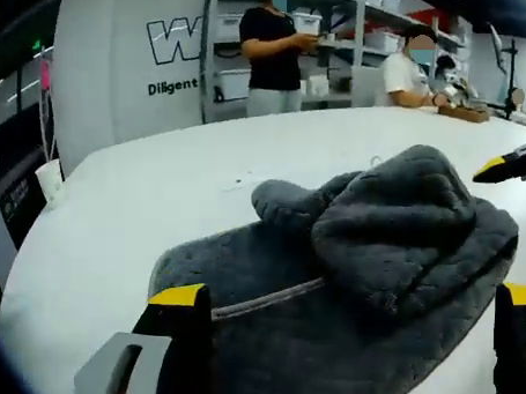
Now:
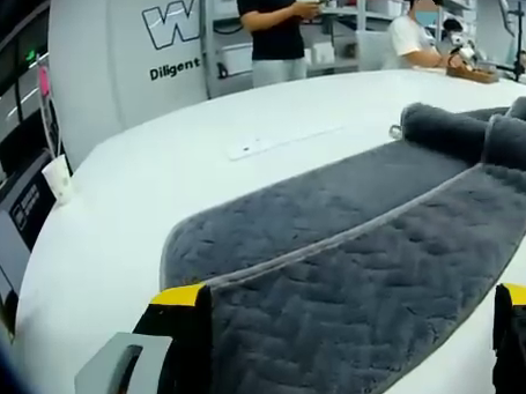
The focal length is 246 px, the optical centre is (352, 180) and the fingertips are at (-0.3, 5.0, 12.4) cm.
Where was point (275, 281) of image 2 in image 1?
[262, 318]
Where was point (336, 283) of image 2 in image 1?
[321, 323]
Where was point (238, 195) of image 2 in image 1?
[228, 229]
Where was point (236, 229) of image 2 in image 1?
[224, 263]
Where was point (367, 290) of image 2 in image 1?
[350, 330]
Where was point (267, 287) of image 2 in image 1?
[254, 323]
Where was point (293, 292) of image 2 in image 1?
[279, 330]
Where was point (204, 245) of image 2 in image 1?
[192, 276]
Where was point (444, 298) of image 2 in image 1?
[425, 339]
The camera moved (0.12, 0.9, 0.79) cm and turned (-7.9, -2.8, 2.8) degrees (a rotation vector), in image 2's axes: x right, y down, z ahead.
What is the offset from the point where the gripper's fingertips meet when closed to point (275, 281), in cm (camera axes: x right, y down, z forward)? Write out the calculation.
Same point in image 1: (262, 318)
Lens distortion: too large to triangulate
Estimated depth ≈ 15.3 cm
Right of the camera ≈ -5.3 cm
Down from the camera ≈ 6.9 cm
Offset = (right, down, depth) - fingertips = (-5.3, 6.9, 15.3) - (-0.3, 5.0, 12.4) = (-5.0, 1.9, 2.9) cm
Between the fingers? no
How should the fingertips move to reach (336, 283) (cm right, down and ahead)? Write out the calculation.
Same point in image 1: (321, 323)
Lens distortion: too large to triangulate
Estimated depth ≈ 15.3 cm
Right of the camera ≈ -1.0 cm
Down from the camera ≈ 6.8 cm
Offset = (right, down, depth) - fingertips = (-1.0, 6.8, 15.3) - (-0.3, 5.0, 12.4) = (-0.7, 1.8, 2.9) cm
Between the fingers? no
